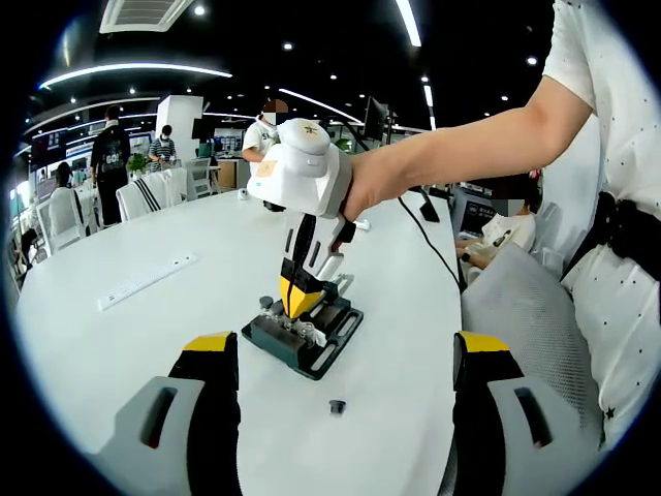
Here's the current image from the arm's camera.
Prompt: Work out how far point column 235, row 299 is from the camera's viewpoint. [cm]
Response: 34.1

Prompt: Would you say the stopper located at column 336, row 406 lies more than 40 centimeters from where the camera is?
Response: no

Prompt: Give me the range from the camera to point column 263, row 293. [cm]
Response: 36.5

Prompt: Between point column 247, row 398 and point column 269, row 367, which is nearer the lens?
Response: point column 247, row 398

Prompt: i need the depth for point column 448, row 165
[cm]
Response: 16.7

